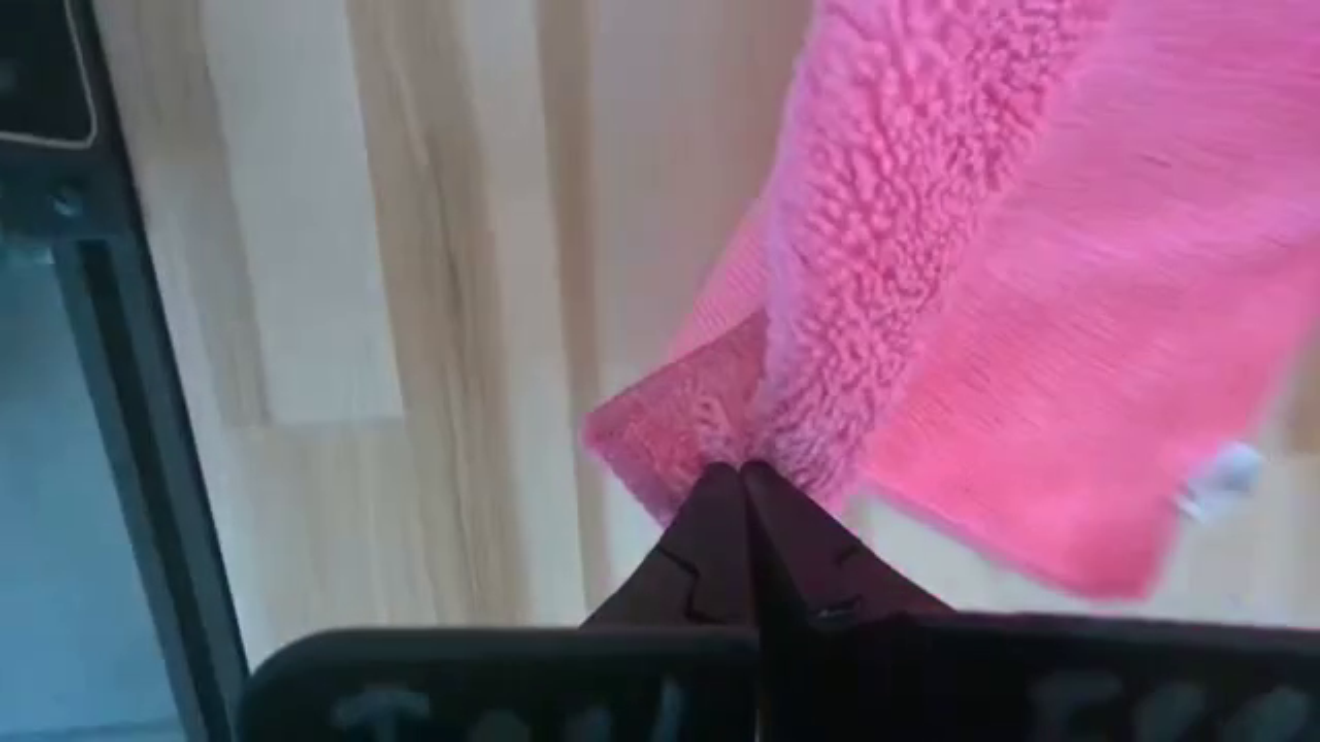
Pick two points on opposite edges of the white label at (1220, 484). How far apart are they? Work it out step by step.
Actual size ~ 2.9 cm
Opposite edges: (1185, 514), (1260, 452)
Size in pixels = sqrt((1260 - 1185)**2 + (514 - 452)**2) = 97 px
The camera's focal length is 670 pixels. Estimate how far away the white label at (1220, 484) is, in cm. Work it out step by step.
Distance = focal length * actual size / size in pixels = 670 * 2.9 / 97 = 20.0 cm
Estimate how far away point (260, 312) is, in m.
0.166
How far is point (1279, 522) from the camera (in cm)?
21.3
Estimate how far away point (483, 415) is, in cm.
17.8
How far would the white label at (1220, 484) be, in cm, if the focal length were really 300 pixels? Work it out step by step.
Distance = focal length * actual size / size in pixels = 300 * 2.9 / 97 = 9.0 cm
